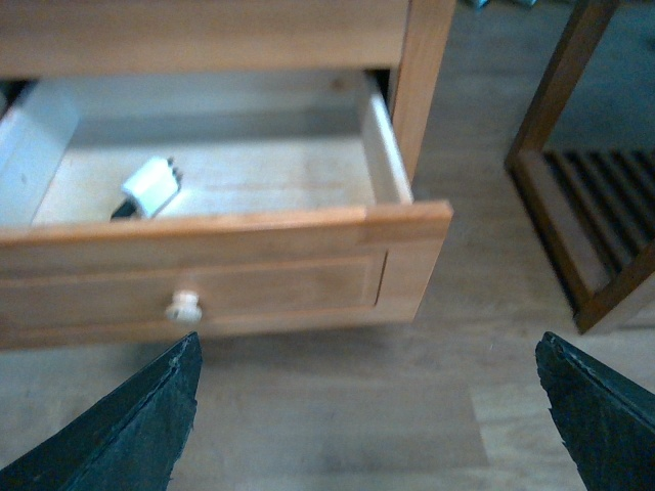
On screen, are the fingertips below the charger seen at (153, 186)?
Yes.
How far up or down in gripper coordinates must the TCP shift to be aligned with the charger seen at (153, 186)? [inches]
Down by 2.8 in.
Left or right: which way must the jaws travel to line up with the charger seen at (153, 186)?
Left.
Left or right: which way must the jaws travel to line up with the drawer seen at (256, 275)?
Left.
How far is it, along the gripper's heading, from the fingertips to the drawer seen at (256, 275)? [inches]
6.4 in.
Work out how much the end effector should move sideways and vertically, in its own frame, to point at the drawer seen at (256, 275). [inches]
Left by 2.3 in / down by 3.5 in.
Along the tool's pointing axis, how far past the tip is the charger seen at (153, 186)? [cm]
29.1 cm.
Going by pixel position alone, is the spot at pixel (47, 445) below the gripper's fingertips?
Yes.
